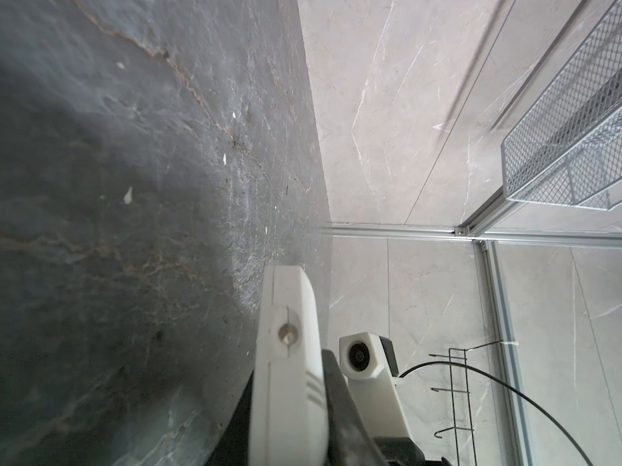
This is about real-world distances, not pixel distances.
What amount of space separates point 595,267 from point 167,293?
1105mm

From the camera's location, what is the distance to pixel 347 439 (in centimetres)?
5.9

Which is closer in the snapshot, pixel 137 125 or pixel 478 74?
pixel 137 125

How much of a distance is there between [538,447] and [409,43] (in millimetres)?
894

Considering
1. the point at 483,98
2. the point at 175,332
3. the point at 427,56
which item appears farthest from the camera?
the point at 483,98

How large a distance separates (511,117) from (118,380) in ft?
1.798

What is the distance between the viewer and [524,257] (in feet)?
2.677

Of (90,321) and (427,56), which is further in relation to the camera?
(427,56)

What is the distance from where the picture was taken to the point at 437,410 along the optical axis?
72.8 cm

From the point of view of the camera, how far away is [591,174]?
1.225 feet

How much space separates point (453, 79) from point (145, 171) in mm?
420

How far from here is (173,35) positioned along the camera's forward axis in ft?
0.273

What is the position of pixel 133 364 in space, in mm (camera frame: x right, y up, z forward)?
(-52, -36, 75)

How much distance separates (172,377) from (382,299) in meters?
0.803

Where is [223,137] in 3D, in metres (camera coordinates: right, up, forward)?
(-0.042, 0.043, 0.120)

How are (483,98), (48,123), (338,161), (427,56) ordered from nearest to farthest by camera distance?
1. (48,123)
2. (427,56)
3. (483,98)
4. (338,161)

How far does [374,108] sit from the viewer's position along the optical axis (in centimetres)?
41.6

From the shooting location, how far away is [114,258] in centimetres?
6.7

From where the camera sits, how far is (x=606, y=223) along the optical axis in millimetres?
740

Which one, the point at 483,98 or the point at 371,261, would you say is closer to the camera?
the point at 483,98

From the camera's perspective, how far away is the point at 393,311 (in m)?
0.820

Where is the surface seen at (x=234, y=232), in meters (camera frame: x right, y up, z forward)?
(-0.041, 0.001, 0.136)
